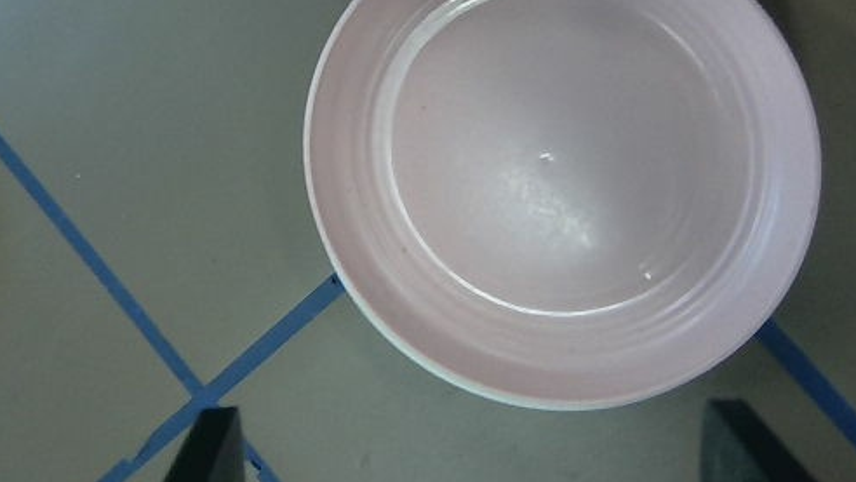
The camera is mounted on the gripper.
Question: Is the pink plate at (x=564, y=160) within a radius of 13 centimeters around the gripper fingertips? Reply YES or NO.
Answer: NO

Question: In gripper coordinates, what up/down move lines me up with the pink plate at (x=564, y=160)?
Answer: up: 2.6 centimeters

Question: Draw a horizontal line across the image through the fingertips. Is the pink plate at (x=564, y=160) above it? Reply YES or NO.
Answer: YES

